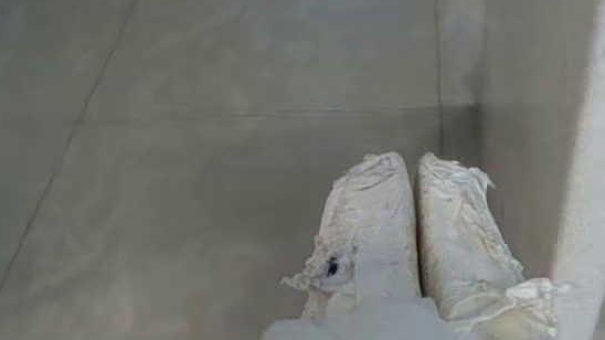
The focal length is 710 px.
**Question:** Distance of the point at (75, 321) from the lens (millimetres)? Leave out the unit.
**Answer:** 948

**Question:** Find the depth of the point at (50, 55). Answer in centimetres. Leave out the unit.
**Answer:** 141.9

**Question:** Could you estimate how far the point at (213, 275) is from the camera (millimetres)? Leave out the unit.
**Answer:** 975

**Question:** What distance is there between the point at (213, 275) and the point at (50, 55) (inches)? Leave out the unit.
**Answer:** 26.6

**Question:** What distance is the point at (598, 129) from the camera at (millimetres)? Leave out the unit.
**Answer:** 382

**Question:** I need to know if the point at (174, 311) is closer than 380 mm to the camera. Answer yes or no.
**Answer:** No.

